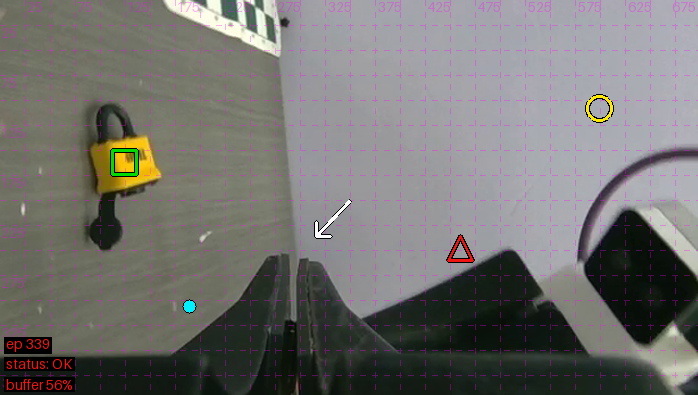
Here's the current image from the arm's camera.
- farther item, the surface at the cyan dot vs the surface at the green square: The surface at the cyan dot.
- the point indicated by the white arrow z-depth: 86.1 cm.
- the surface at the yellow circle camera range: 77.5 cm.
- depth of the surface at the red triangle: 82.0 cm.
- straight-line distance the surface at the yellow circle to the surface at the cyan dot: 59.4 cm.
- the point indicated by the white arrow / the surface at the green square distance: 49.7 cm.
